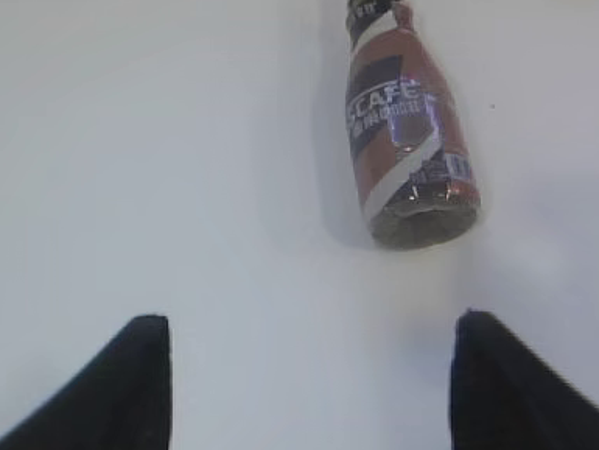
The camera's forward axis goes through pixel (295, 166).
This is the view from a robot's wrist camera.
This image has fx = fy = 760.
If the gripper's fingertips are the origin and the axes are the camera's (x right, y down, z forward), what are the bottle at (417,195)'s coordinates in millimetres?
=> (54, -18, 231)
